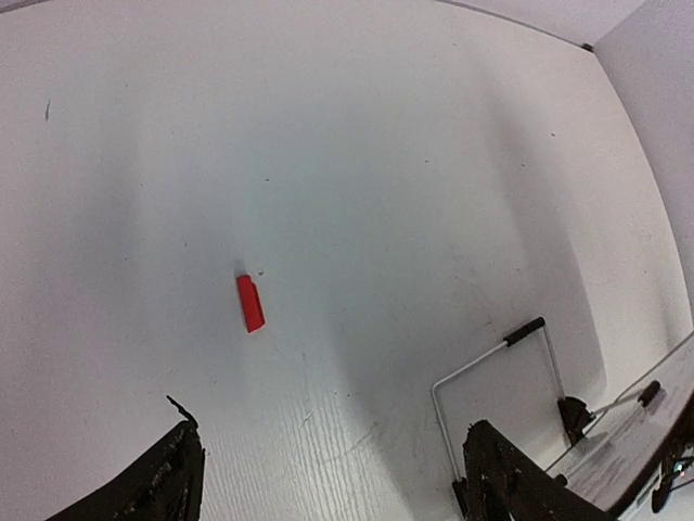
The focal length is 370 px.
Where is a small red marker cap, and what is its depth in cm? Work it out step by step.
Pixel: (254, 317)
Edge pixels: (244, 274), (257, 329)
Size in the image = √((257 − 244)² + (329 − 274)²) = 57 px
True size ≈ 4.2 cm
Depth = focal length × true size ÷ size in the image = 370 × 4.2 ÷ 57 = 27.3 cm
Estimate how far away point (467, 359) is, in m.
0.314
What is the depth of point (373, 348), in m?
0.291
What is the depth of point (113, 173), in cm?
26.1
